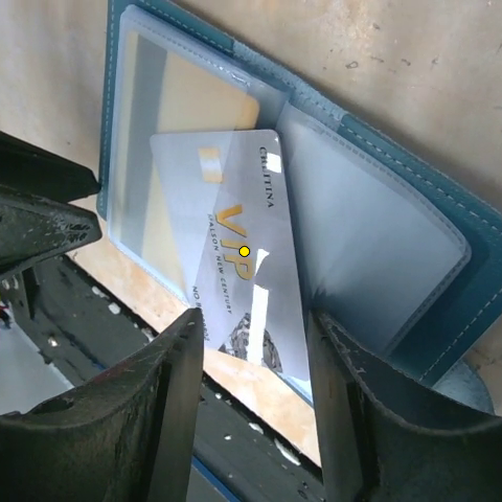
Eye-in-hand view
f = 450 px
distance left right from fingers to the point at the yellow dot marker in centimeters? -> left: 0.4
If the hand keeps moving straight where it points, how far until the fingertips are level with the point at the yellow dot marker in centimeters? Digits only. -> 1.5
